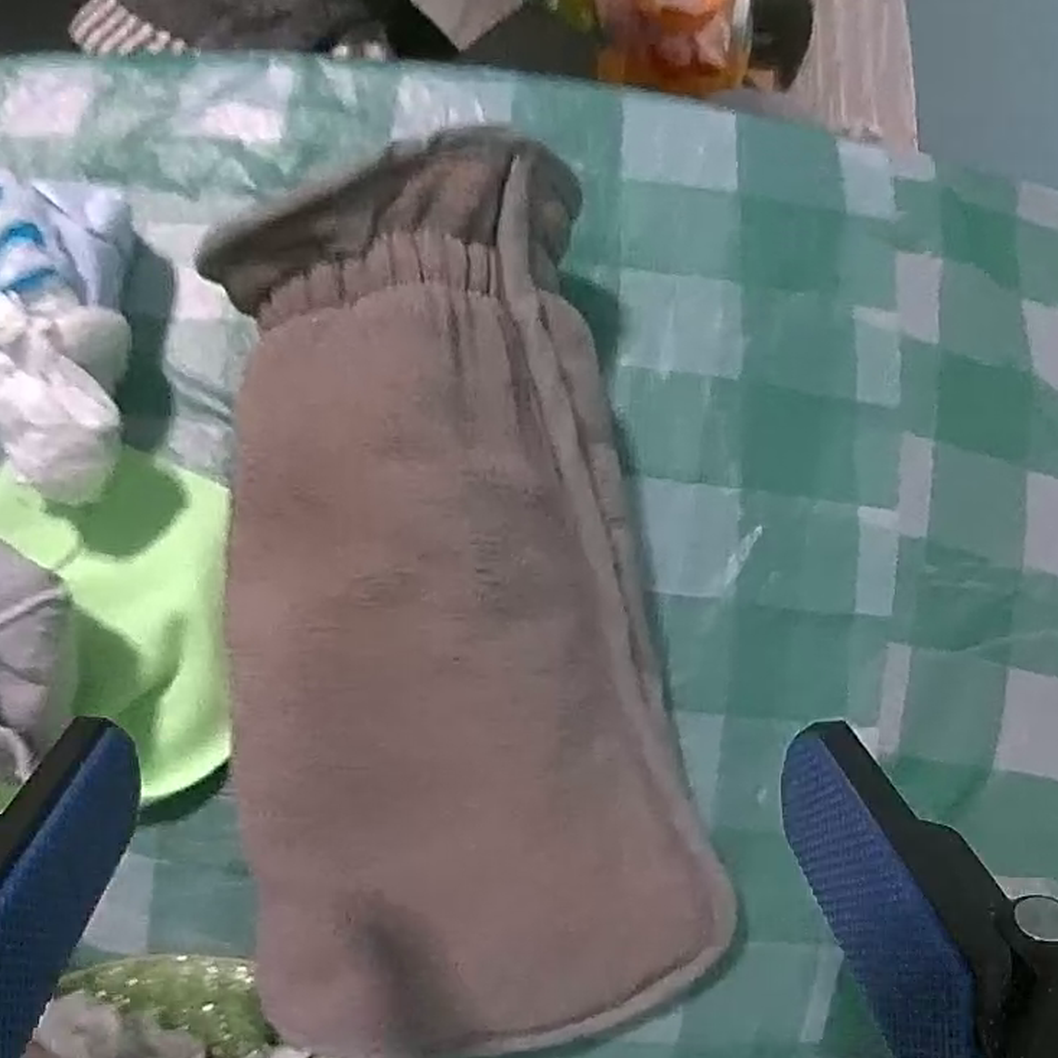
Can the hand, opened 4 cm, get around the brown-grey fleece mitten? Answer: No
